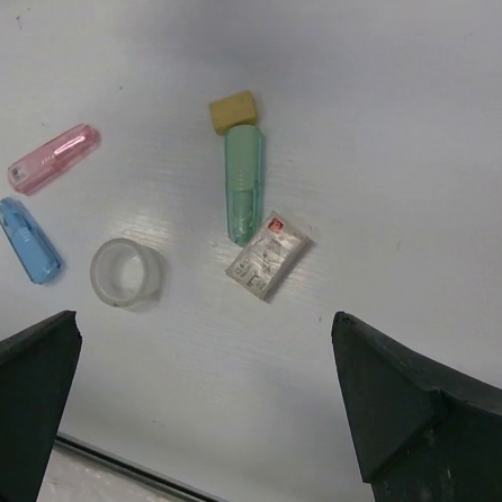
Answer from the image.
the yellow eraser seen at column 232, row 111 L/R: right
the yellow eraser seen at column 232, row 111 z distance from camera: 0.318 m
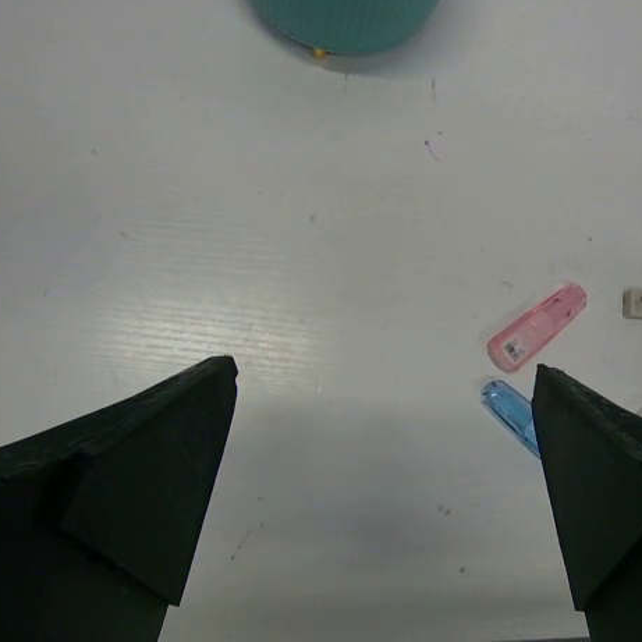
the pink case seen at column 518, row 343 L/R: right
the teal organiser seen at column 344, row 14 z distance from camera: 0.322 m
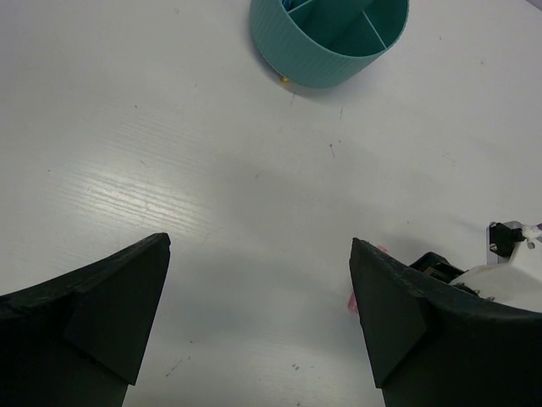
the round teal organiser seen at column 334, row 34 L/R: right
the round teal organiser seen at column 334, row 34 z distance from camera: 0.337 m
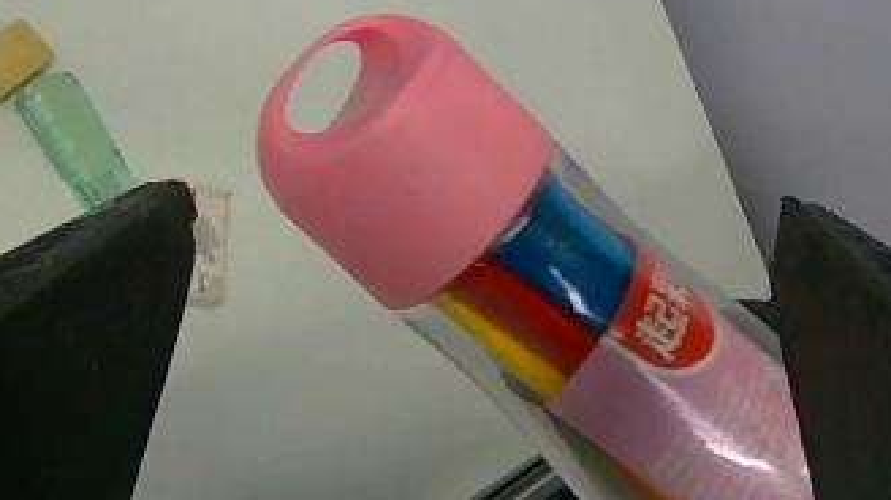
the small box seen at column 14, row 52 L/R: left
the small box seen at column 14, row 52 z distance from camera: 0.449 m
